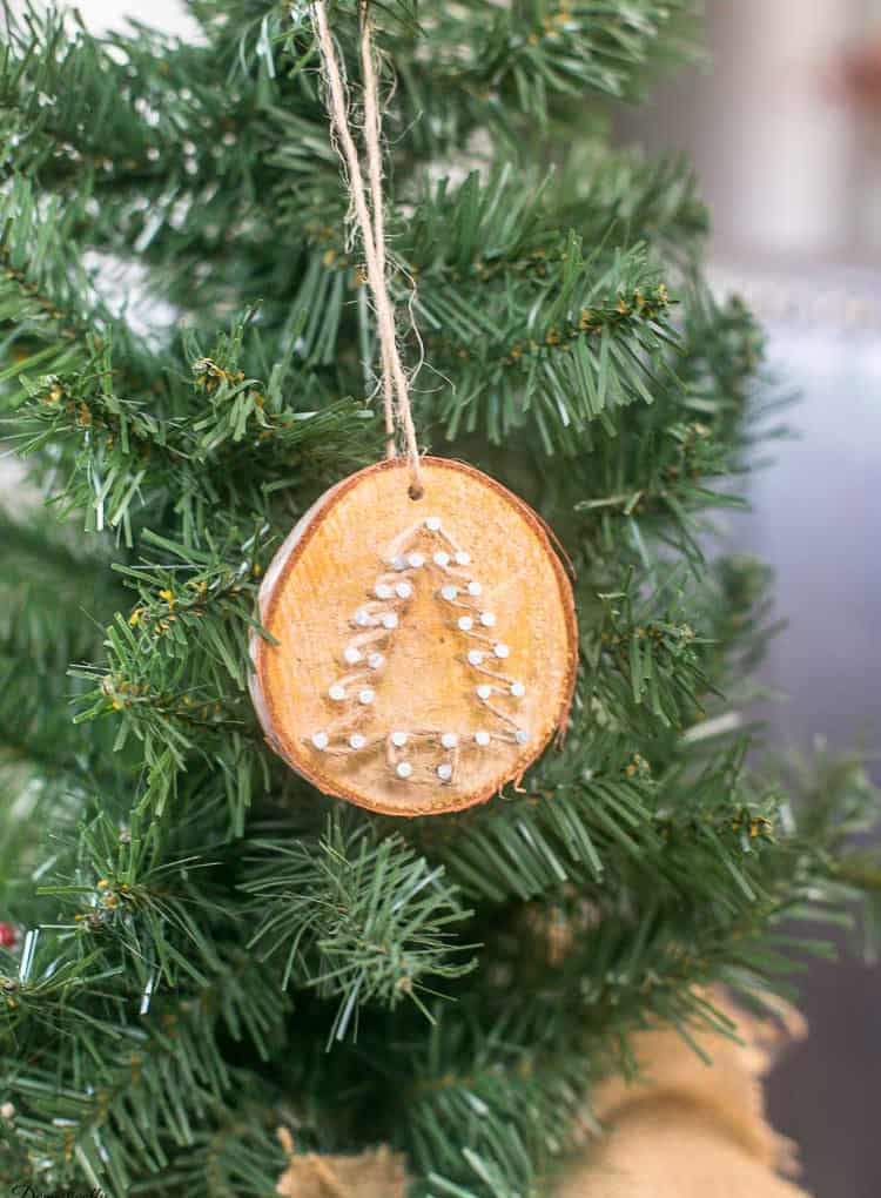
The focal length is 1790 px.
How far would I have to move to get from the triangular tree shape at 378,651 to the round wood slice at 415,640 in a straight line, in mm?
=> 8
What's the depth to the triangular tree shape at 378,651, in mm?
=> 371
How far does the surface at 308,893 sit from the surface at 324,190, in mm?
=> 159
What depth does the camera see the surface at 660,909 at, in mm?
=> 452
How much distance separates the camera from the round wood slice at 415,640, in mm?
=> 374
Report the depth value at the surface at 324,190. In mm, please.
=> 410
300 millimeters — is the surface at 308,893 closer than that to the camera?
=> no
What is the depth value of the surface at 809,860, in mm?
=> 467
